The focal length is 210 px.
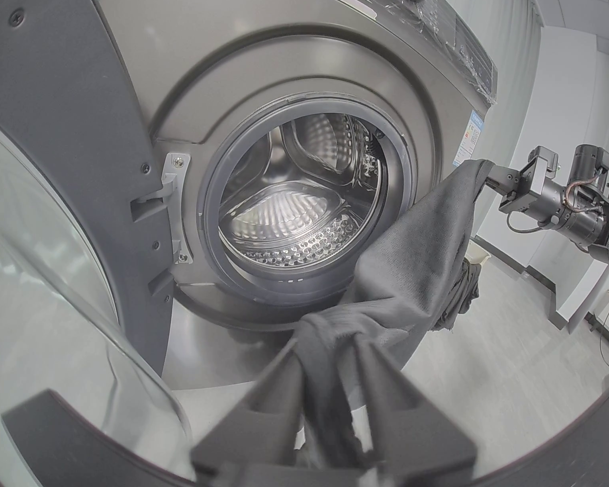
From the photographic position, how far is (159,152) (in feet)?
0.562

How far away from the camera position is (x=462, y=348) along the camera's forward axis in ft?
2.258

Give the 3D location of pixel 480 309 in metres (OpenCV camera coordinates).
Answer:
(1.017, 0.418, 0.935)

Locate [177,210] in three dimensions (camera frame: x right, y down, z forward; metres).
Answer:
(-0.139, -0.033, 0.208)

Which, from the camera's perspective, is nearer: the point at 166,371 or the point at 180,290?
the point at 180,290

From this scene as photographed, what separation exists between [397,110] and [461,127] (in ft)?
0.522

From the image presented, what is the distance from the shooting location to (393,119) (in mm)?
236

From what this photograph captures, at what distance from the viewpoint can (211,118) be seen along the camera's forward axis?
0.173 metres

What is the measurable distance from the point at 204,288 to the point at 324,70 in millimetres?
315

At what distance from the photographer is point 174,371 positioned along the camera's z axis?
353 millimetres

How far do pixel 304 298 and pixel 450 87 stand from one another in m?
0.430

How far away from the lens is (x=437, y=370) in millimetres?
593

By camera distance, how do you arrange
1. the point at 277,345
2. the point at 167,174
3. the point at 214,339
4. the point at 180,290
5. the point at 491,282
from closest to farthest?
the point at 167,174, the point at 180,290, the point at 214,339, the point at 277,345, the point at 491,282

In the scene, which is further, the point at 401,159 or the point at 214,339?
the point at 214,339

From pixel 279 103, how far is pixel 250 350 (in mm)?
418

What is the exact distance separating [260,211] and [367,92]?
1.349 feet

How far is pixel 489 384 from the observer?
1.722ft

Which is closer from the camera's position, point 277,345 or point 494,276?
point 277,345

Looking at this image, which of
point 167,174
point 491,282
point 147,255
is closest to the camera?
point 147,255

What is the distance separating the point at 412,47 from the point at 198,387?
0.749 metres

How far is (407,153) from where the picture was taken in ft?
0.880

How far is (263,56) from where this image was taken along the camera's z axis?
0.151 m

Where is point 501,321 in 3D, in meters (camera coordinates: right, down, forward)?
(1.140, 0.497, 0.857)
